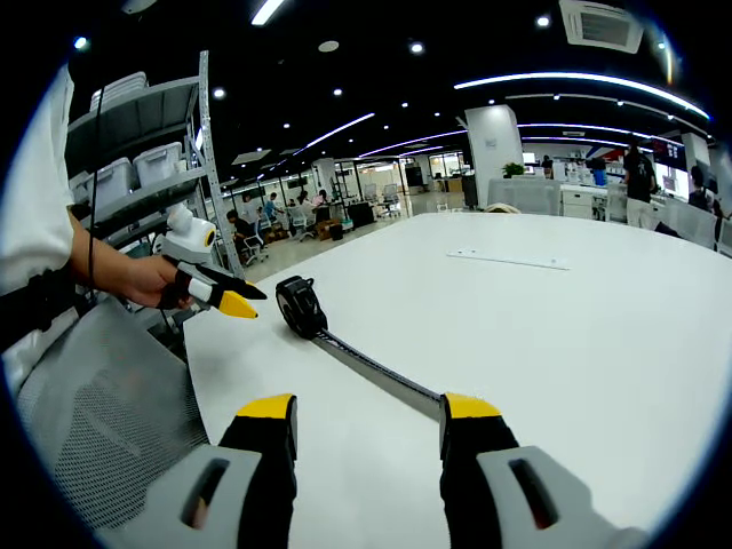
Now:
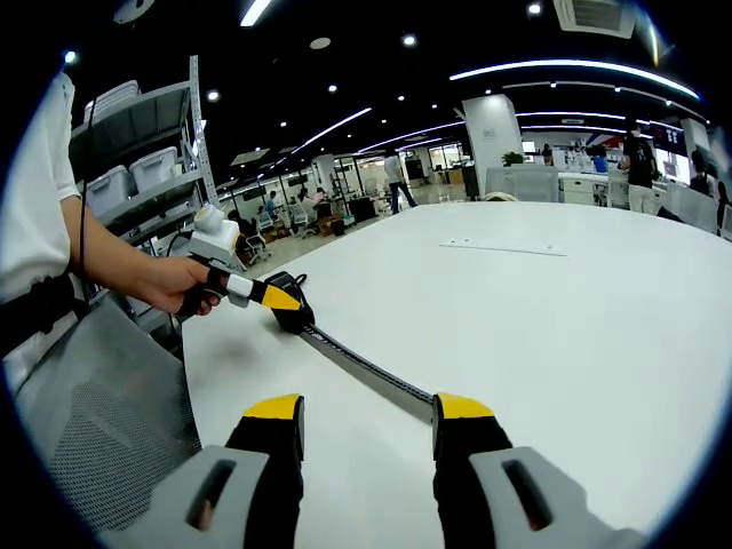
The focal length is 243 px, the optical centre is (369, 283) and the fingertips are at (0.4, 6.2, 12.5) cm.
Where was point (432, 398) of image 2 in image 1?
[439, 398]
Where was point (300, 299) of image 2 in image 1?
[314, 304]
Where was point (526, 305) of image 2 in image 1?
[533, 316]
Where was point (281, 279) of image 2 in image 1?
[296, 284]
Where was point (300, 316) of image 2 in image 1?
[313, 321]
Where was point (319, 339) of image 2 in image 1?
[333, 344]
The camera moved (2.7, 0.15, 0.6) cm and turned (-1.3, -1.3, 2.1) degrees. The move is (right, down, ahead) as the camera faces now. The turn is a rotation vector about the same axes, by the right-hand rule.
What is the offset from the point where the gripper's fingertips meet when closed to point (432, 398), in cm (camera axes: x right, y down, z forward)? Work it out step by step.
Match in image 1: (439, 398)
Lens distortion: too large to triangulate
Estimated depth ≈ 18.0 cm
Right of the camera ≈ 5.2 cm
Down from the camera ≈ 9.5 cm
Offset = (right, down, depth) - fingertips = (5.2, 9.5, 18.0) - (0.4, 6.2, 12.5) = (4.8, 3.3, 5.5) cm
Would the fingertips close on that exact spot? no
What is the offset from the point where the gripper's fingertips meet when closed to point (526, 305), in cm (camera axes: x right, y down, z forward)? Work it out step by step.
Match in image 1: (533, 316)
Lens distortion: too large to triangulate
Estimated depth ≈ 26.5 cm
Right of the camera ≈ 20.3 cm
Down from the camera ≈ 2.9 cm
Offset = (right, down, depth) - fingertips = (20.3, 2.9, 26.5) - (0.4, 6.2, 12.5) = (19.9, -3.3, 14.0) cm
Would the fingertips close on that exact spot? no
